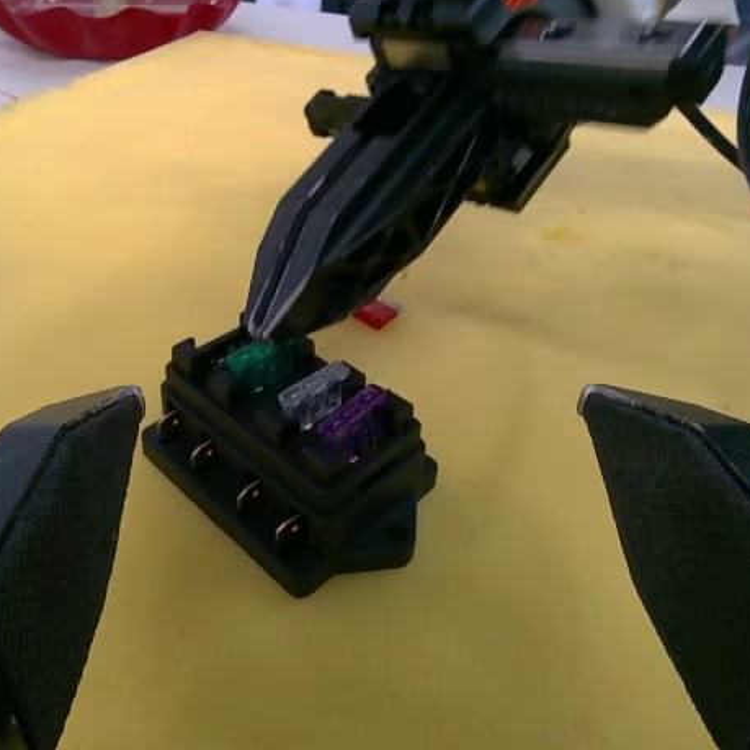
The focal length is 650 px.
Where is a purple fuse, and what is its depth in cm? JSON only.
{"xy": [355, 427], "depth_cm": 14.5}
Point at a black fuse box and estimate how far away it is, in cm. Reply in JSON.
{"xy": [311, 512], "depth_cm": 14.3}
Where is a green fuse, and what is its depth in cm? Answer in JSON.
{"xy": [260, 365], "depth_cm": 15.6}
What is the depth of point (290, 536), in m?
0.147
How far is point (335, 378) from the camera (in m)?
0.150
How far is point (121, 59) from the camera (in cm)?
57.4
